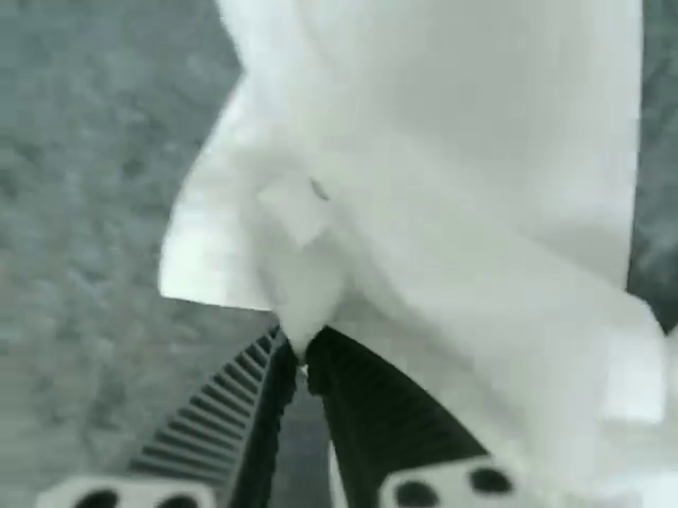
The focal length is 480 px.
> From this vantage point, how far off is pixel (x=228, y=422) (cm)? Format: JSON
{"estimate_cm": 9}
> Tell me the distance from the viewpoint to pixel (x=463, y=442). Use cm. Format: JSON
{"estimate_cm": 9}
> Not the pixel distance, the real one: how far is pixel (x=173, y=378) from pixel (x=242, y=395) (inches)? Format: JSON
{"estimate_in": 3}
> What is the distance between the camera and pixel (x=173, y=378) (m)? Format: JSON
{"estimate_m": 0.16}
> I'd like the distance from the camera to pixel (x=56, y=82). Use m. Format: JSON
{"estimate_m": 0.12}
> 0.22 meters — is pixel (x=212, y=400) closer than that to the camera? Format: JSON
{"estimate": true}
